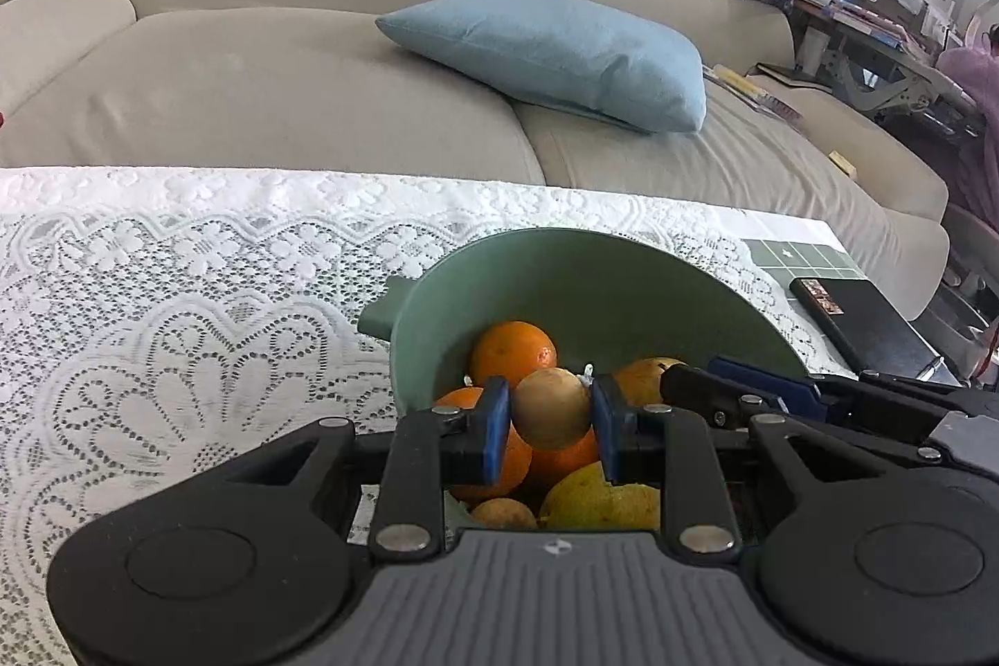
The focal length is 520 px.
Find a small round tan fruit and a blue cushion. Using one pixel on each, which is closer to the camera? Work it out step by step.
Small round tan fruit: at (552, 397), depth ≈ 14.2 cm
Blue cushion: at (555, 50), depth ≈ 61.9 cm
Comparison: 14.2 < 61.9
Closer to the camera: small round tan fruit
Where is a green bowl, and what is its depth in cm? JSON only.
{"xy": [613, 300], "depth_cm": 29.4}
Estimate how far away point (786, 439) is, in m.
0.087
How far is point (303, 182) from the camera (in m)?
0.387
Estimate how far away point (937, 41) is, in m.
1.363
